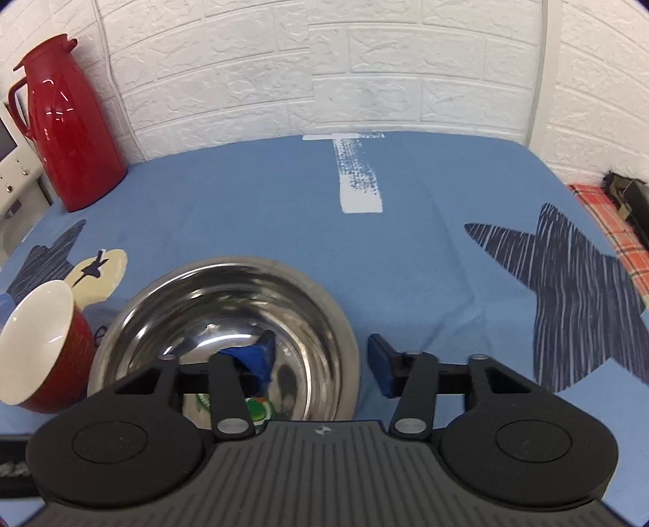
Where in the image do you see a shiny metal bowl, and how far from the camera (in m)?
[227, 300], 0.163 m

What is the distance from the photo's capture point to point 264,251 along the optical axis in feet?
0.82

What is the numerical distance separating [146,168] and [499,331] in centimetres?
52.3

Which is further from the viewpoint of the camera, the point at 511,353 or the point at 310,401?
the point at 511,353

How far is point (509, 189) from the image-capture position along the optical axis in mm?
290

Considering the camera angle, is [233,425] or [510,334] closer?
[233,425]

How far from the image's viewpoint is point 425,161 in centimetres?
33.9

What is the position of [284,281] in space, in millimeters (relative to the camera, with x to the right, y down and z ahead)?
(-20, 8, 145)

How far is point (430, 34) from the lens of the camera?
305mm

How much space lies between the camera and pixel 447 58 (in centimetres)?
32.7

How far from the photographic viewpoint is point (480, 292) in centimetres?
19.9

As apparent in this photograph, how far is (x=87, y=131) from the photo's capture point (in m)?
0.32

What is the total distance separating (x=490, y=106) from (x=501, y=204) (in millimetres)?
219

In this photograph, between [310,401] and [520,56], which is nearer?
[310,401]

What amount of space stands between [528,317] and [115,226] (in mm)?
434

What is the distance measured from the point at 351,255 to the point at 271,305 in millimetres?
100

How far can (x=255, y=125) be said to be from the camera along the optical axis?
420mm

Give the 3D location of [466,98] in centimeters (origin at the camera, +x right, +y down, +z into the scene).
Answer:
(21.1, -24.7, 36.7)

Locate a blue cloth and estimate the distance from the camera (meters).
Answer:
[252,211], 0.293 meters

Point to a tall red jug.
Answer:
(69, 126)
